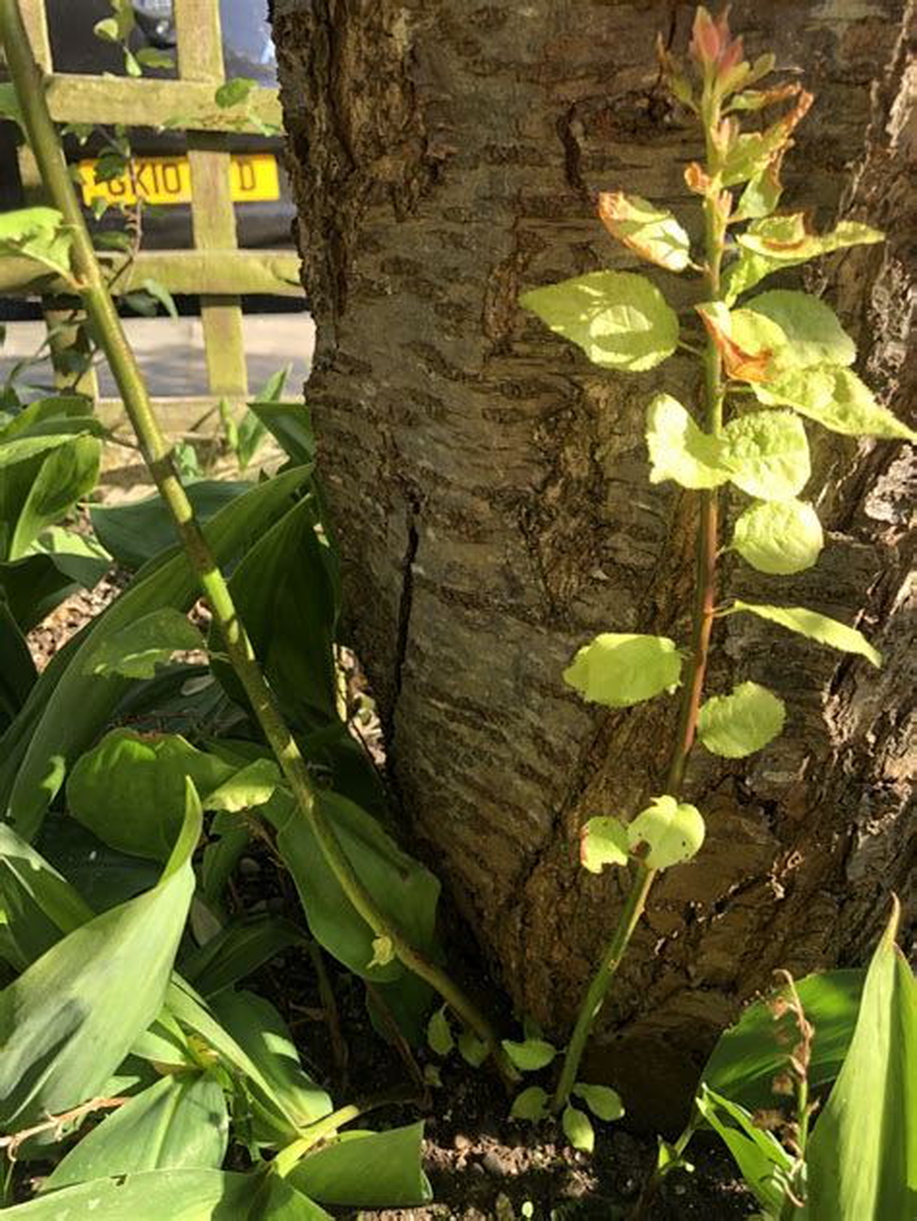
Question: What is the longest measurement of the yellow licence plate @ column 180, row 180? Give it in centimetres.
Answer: 51.0

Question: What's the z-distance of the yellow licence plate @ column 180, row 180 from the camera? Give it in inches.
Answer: 187.8

